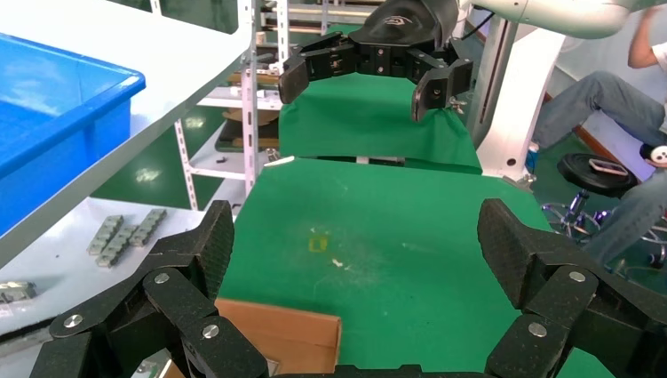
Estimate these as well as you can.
Query: How do pixel [601, 375] and pixel [139, 217] compare, which is closer to the camera?
Result: pixel [601, 375]
Query: How much is the distance from pixel [120, 213] to pixel [234, 261] (millimetres)?
Result: about 422 millimetres
Query: I need the actual distance from pixel [185, 245] to pixel [601, 375], not the on-screen one. Use millimetres.
Result: about 582 millimetres
Query: How far away does pixel [320, 85] sit from the point where this was shot (millimetres)?
Result: about 1385 millimetres
Query: Out of pixel [48, 237] and pixel [234, 261], which is closer in?
Result: pixel [234, 261]
Query: How far do you reckon pixel [139, 217] is from pixel [320, 85] (millimetres)?
Result: about 781 millimetres
